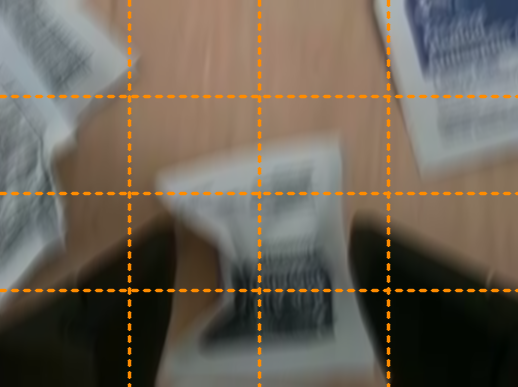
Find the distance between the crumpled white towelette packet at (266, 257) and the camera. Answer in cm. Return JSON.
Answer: {"answer_cm": 11.2}
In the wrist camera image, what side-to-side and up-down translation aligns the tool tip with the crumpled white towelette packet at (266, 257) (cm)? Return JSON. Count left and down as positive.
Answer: {"left_cm": -0.1, "down_cm": 0.6}
